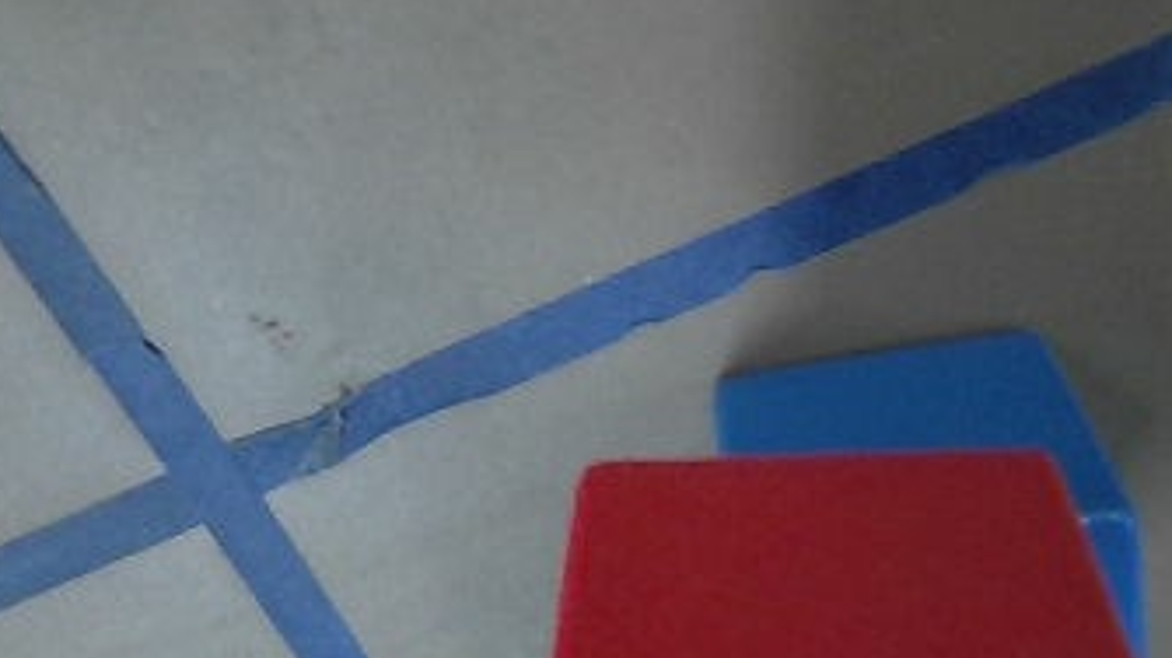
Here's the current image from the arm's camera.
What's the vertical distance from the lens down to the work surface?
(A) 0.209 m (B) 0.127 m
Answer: (A)
